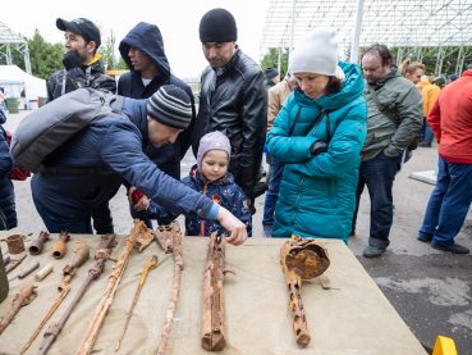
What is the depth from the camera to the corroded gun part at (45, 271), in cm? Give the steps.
Opposite edges: (34, 280), (53, 265)
True size parallel to the image plane ≈ 11.0 cm
Apparent size = √((53 - 34)² + (280 - 265)²) = 24 px
Focal length ≈ 360 px
Distance from the camera = focal length · true size / apparent size = 360 · 11.0 / 24 = 165.0 cm
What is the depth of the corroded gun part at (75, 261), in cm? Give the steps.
Opposite edges: (83, 241), (64, 276)
True size parallel to the image plane ≈ 20.0 cm
Apparent size = √((83 - 64)² + (276 - 241)²) = 40 px
Distance from the camera = focal length · true size / apparent size = 360 · 20.0 / 40 = 180.0 cm
